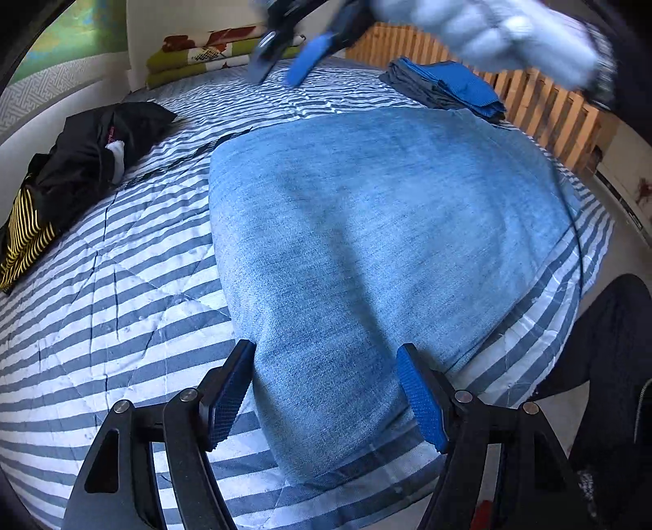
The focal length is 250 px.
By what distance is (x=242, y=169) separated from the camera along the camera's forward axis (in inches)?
6.57

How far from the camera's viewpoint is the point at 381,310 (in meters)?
0.124

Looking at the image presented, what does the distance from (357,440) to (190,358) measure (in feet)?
0.343

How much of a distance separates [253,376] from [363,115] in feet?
0.889

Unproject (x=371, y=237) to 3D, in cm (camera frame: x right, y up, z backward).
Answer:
(2.6, 2.3, -14.5)

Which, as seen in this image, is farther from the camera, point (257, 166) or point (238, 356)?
point (257, 166)

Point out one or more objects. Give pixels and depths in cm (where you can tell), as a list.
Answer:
- pale glove (509, 36)
- folded light-blue denim garment (378, 228): 15.0 cm
- quilted blue-and-white striped bedspread (122, 309): 14.0 cm
- slatted wooden rail (542, 102)

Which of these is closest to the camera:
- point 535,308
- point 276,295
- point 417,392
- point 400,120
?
point 417,392

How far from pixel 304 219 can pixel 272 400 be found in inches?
3.91

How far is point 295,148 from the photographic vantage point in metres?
0.186

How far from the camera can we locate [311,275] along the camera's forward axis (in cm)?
12.5

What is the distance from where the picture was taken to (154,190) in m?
0.219

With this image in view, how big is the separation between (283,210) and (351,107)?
0.350 metres

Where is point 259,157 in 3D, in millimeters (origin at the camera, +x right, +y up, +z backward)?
(-54, 93, -175)

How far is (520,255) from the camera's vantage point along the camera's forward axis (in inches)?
6.09

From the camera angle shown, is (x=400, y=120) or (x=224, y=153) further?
(x=400, y=120)

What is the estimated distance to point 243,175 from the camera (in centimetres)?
16.3

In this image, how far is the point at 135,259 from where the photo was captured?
6.54 inches
